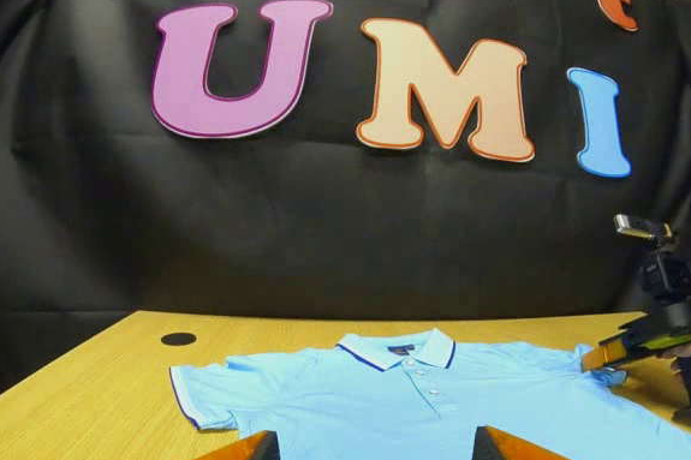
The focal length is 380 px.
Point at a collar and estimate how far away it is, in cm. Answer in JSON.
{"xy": [433, 352], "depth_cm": 50.4}
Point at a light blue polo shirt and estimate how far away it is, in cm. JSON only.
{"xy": [374, 402], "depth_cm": 37.1}
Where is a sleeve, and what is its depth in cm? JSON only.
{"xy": [230, 390], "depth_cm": 36.5}
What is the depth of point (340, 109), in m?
0.58
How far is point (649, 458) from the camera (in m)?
0.24
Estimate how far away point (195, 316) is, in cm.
60.3
